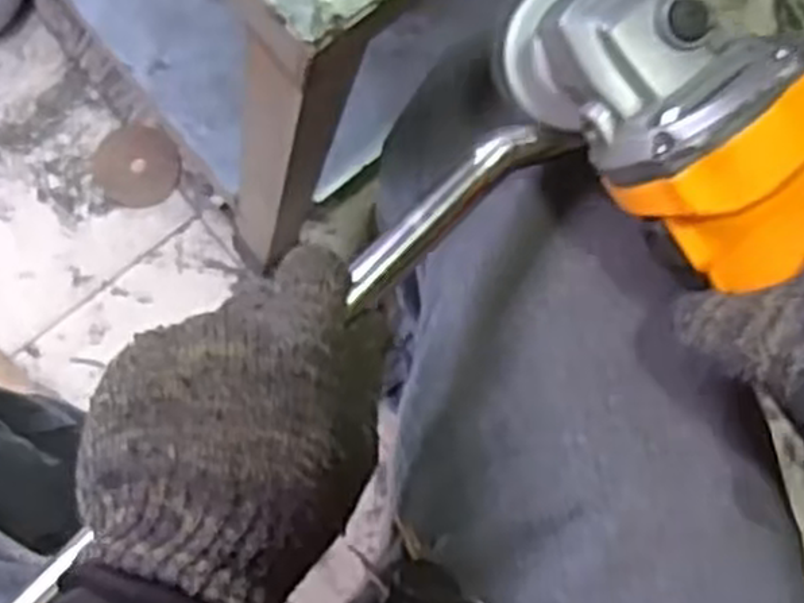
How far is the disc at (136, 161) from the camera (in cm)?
92.7
